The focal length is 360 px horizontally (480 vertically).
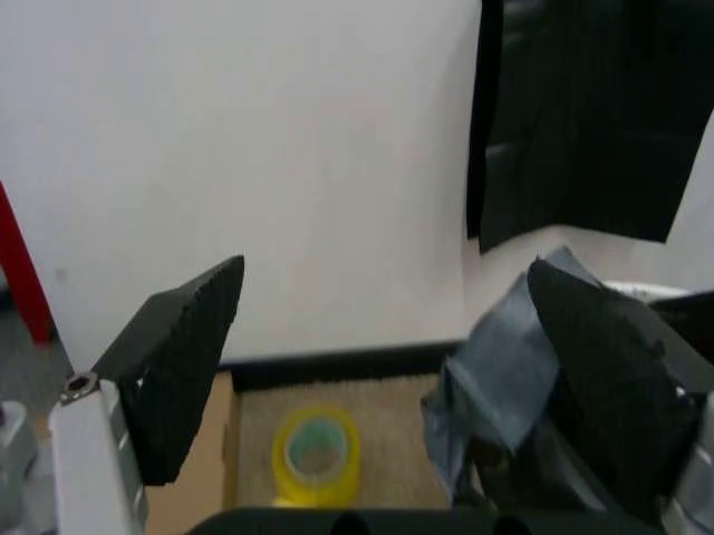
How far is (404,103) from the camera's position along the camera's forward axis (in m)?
0.476

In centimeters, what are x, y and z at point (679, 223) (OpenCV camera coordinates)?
(53.4, -5.7, 59.2)

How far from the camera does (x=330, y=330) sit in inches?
23.47

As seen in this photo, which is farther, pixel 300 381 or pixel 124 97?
pixel 300 381

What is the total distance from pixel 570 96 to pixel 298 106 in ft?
1.158

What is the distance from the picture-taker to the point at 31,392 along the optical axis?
0.620m

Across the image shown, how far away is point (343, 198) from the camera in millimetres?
515

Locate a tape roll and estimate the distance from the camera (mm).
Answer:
(317, 451), 533 mm

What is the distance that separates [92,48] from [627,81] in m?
0.655

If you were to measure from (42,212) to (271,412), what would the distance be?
37.8cm

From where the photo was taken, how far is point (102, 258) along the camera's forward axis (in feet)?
1.656

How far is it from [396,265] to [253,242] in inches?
8.50

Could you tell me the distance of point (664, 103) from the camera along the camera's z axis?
1.538 ft

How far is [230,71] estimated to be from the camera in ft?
1.440

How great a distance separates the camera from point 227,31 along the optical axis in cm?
42.3

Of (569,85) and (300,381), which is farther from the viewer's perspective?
(300,381)

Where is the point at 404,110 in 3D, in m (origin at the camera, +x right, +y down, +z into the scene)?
(0.066, -0.158, 0.480)
